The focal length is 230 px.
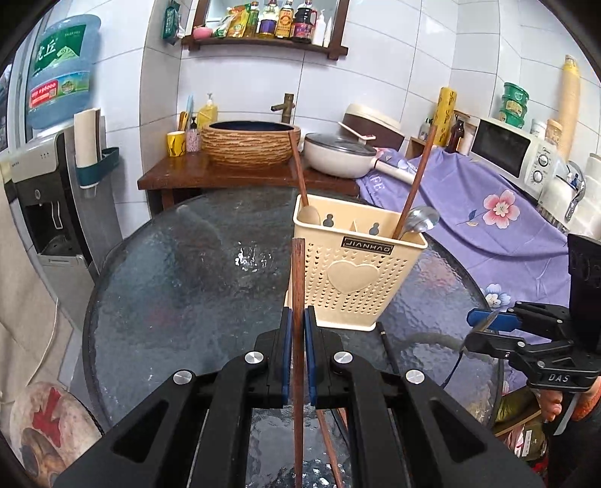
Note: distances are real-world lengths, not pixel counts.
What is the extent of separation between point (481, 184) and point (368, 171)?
497mm

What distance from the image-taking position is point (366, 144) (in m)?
0.842

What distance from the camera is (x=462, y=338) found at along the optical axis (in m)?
0.303

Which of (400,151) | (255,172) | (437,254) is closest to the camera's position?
(437,254)

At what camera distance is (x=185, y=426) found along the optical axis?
0.046 meters

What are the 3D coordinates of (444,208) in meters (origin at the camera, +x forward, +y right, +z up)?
(0.752, 0.544, 0.140)

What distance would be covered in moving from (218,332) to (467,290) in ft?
1.642

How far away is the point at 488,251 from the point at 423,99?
967 millimetres

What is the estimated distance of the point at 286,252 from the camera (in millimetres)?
428

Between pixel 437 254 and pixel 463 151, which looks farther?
pixel 463 151

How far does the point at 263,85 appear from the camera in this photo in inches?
35.74

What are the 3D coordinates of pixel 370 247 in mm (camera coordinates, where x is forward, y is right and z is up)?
(220, 68, -3)

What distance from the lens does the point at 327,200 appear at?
0.878 feet

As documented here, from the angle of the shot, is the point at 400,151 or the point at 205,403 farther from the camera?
the point at 400,151

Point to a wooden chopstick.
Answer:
(298, 278)

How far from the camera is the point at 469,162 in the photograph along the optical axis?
79.4 centimetres

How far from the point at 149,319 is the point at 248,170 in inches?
24.30

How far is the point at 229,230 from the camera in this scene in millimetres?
459
